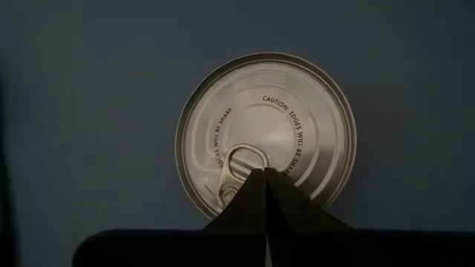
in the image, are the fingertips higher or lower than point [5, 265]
higher
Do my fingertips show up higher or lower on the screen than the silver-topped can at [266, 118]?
lower
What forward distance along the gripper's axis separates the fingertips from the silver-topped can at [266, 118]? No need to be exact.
approx. 0.01 meters
